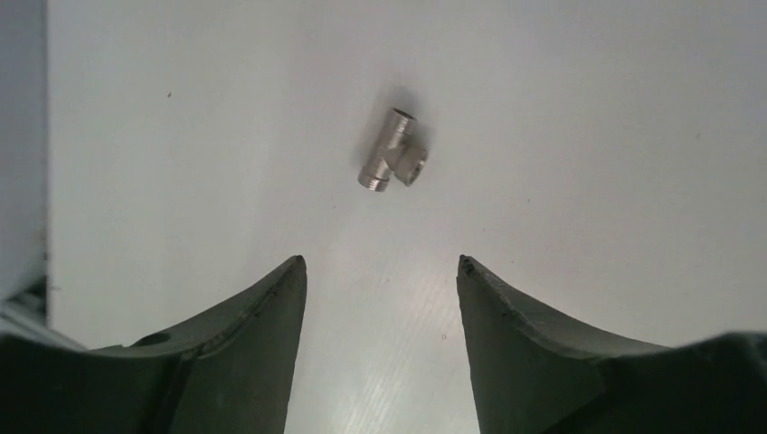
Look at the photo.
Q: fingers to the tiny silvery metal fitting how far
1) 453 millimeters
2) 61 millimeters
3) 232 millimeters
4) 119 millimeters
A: 4
